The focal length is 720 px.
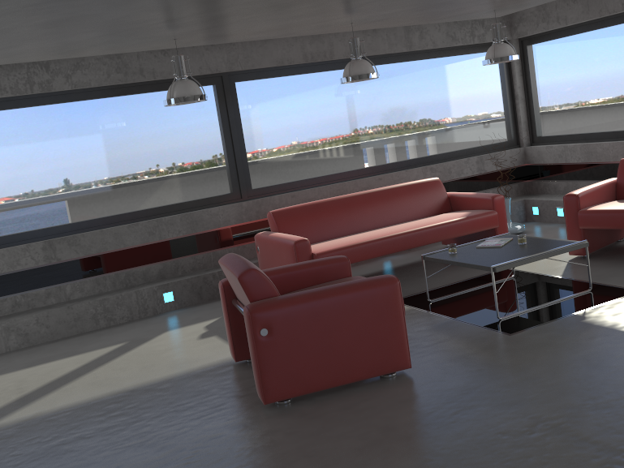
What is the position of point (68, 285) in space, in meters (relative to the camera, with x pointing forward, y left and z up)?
(7.50, 2.55, -0.53)

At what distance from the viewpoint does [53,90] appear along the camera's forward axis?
23.9 ft

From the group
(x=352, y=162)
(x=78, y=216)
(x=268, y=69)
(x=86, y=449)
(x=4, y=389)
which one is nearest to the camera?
(x=86, y=449)

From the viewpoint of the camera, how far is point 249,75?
8327mm

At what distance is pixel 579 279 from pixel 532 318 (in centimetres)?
116

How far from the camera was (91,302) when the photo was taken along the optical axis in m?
7.30

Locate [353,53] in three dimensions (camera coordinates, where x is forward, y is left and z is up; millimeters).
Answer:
(7006, -404, 1770)

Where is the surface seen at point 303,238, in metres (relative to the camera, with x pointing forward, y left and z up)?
(6.90, 0.08, -0.05)

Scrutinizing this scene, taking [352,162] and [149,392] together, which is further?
[352,162]

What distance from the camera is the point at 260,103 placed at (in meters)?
8.47

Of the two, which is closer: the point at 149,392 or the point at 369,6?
the point at 149,392

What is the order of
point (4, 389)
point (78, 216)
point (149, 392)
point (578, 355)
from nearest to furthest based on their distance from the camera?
point (578, 355) < point (149, 392) < point (4, 389) < point (78, 216)

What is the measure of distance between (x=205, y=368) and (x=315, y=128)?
4091 mm

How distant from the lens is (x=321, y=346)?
15.1 feet

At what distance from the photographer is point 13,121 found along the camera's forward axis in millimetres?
7280

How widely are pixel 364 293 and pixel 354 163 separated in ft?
15.2

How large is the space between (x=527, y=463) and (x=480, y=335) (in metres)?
1.98

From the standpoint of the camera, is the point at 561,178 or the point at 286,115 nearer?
the point at 286,115

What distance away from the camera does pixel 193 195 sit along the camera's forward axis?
8.18m

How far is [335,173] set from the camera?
8.92 m

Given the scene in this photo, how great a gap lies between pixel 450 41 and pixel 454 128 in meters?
1.15

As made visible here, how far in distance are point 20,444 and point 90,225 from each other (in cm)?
340

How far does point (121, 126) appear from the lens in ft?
25.5
